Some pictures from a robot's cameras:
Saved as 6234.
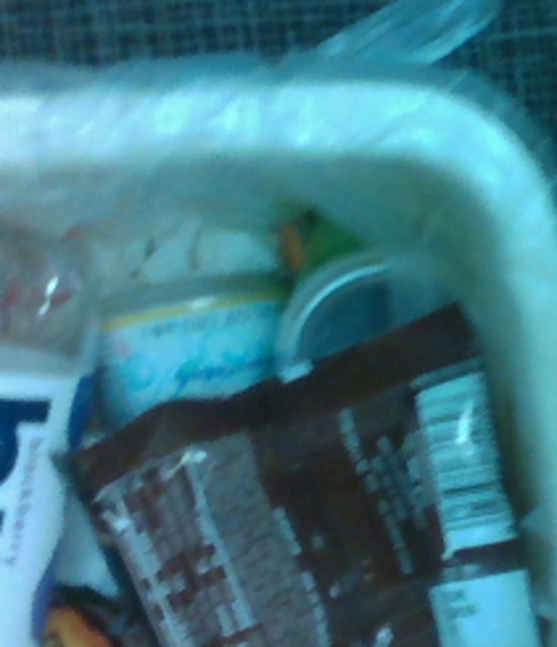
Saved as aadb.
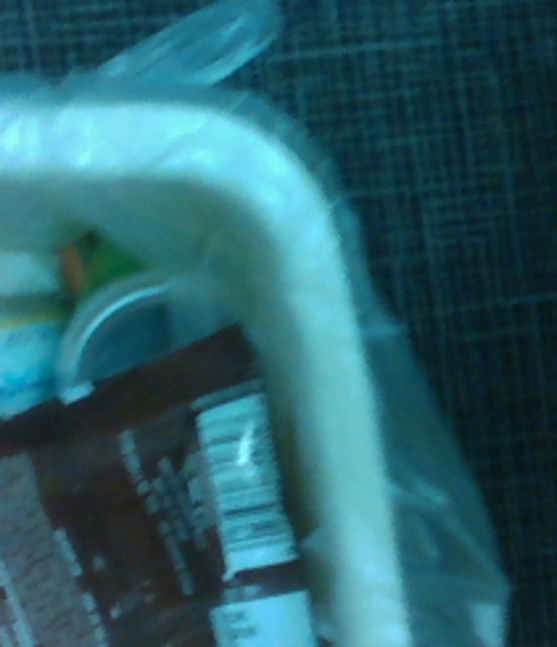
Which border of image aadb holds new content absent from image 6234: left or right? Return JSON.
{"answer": "right"}
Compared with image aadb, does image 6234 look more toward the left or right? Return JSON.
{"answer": "left"}
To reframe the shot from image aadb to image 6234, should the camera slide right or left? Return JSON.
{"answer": "left"}
